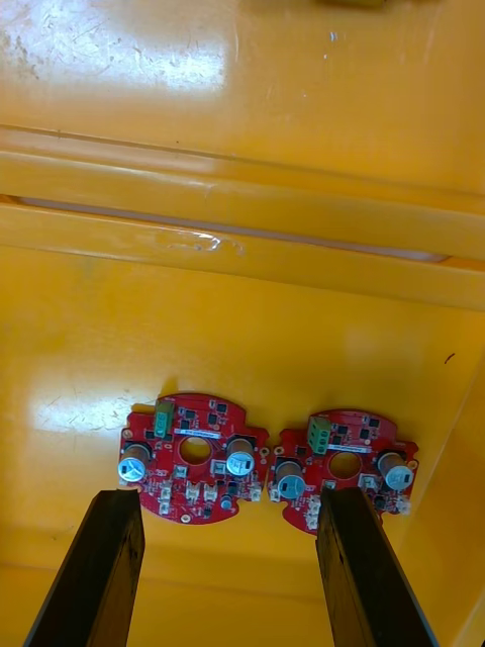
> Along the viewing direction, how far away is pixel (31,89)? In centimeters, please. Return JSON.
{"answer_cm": 17.9}
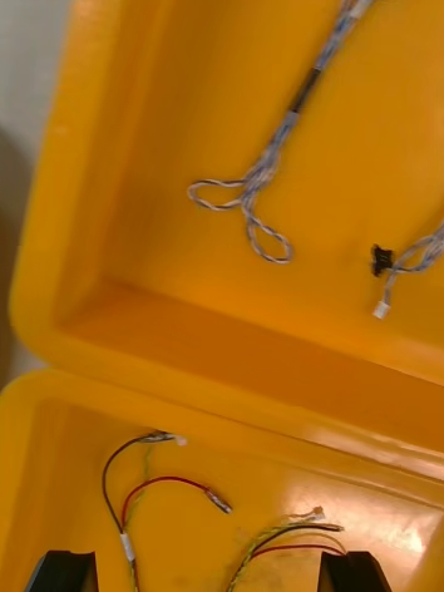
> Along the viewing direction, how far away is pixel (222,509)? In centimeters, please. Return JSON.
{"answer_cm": 30.1}
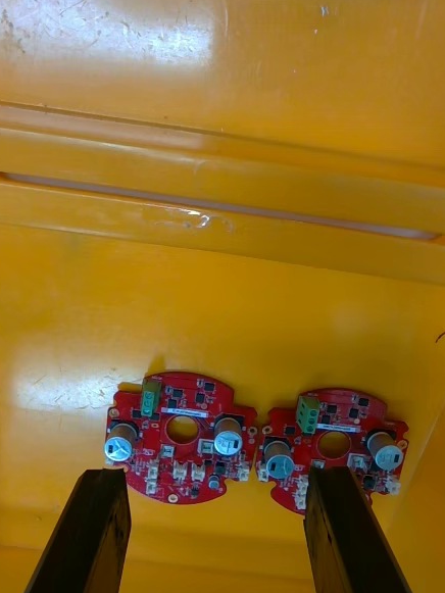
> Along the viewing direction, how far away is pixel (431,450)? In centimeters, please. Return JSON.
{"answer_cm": 24.8}
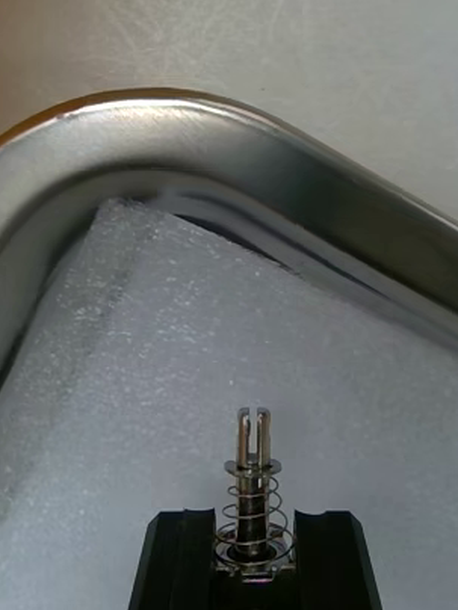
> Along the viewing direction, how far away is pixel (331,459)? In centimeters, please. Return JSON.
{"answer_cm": 12.7}
